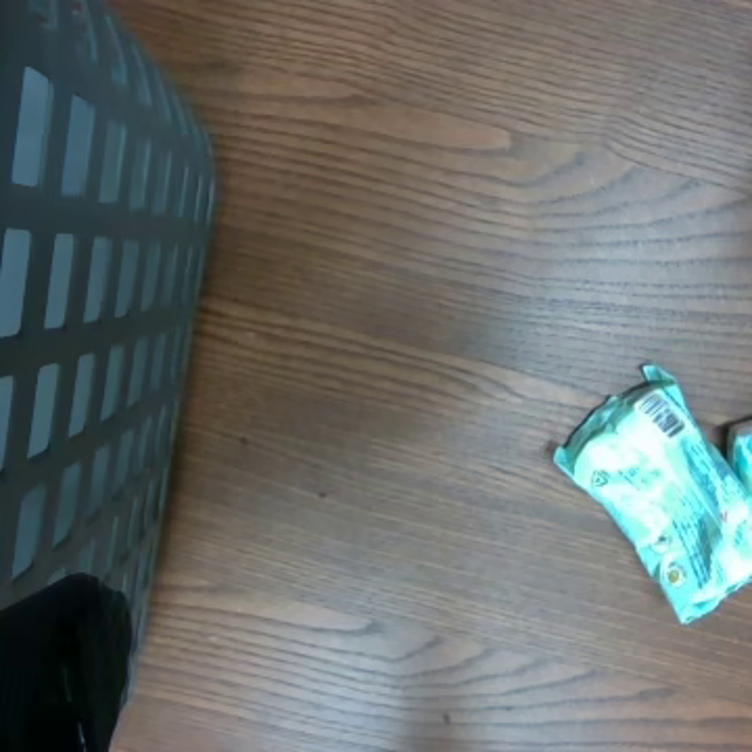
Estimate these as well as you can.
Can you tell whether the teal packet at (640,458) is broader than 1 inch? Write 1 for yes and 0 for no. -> 1
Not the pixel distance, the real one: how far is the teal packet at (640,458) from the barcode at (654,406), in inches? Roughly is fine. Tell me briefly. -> Straight line: 1 inch.
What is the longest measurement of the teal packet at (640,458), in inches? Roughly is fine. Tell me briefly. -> Looks like 5 inches.
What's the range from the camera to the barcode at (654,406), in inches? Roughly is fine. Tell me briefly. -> That's 14 inches.
